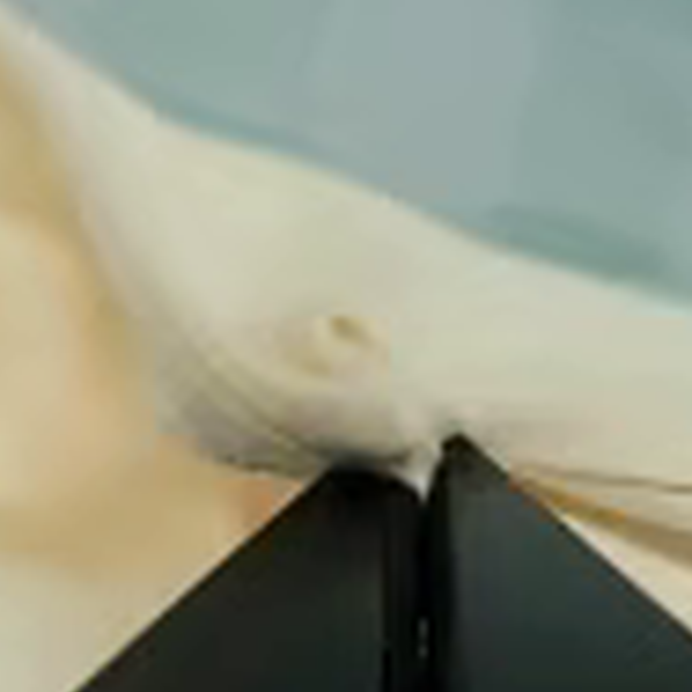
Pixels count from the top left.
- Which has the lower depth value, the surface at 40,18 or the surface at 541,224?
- The surface at 40,18
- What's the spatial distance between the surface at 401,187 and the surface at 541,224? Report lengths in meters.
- About 0.028 m
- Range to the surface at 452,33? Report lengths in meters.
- About 0.275 m
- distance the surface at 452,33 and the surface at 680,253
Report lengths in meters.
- About 0.062 m
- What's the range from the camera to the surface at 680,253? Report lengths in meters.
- About 0.307 m
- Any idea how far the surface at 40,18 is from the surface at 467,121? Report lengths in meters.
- About 0.072 m
